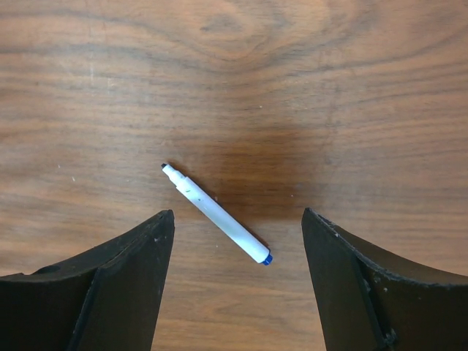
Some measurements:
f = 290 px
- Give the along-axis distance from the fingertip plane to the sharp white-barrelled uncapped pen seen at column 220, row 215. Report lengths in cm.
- 0.9 cm
